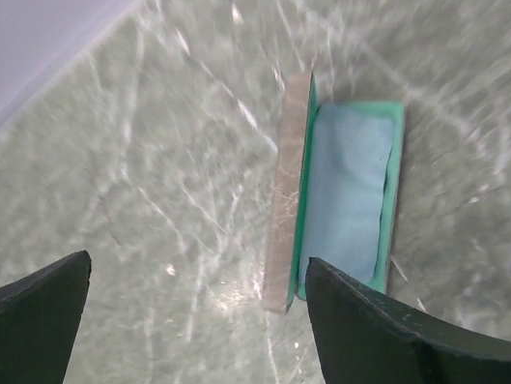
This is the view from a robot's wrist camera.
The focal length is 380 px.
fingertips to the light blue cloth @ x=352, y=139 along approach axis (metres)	0.16
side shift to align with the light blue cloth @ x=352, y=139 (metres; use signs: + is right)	+0.12
